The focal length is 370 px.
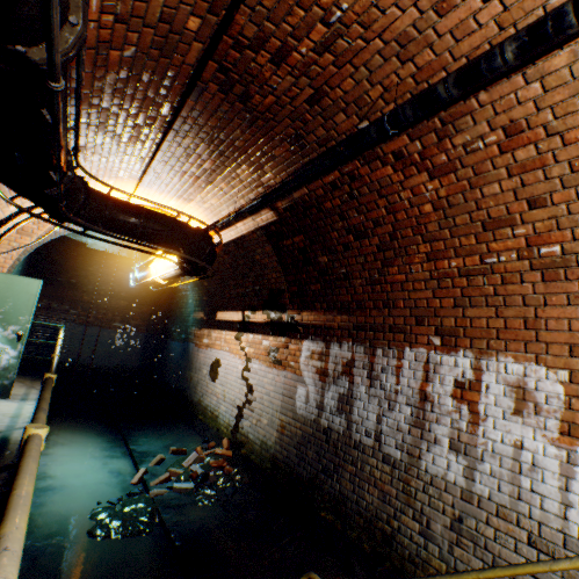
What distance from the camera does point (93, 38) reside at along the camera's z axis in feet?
8.88

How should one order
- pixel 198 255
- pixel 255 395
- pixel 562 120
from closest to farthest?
pixel 562 120 → pixel 198 255 → pixel 255 395

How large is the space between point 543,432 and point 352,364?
223cm

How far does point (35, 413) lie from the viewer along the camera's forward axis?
1.47 meters

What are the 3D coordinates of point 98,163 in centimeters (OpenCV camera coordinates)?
(-258, -170, 509)

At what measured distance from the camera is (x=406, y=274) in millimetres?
3916

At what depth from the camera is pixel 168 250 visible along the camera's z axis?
448cm

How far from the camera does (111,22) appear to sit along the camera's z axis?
8.53 feet

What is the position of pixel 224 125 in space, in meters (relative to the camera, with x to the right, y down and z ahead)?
(-0.66, -1.66, 3.81)

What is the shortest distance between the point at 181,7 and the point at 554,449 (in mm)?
4066

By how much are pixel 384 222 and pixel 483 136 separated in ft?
4.35

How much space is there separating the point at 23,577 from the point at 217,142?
486 centimetres

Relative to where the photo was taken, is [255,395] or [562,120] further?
[255,395]

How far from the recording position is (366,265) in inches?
173

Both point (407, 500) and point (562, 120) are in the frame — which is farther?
point (407, 500)

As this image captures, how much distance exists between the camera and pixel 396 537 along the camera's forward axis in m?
3.59

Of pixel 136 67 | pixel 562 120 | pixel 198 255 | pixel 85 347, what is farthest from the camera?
pixel 85 347

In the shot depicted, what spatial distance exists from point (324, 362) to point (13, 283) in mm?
5646

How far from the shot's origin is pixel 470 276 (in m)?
3.30

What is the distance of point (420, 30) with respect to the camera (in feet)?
7.97

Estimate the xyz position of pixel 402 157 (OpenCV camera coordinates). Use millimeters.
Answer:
(1011, -1179, 3318)

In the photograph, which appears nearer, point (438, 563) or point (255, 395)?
point (438, 563)

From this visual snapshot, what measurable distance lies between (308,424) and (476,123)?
13.6 feet
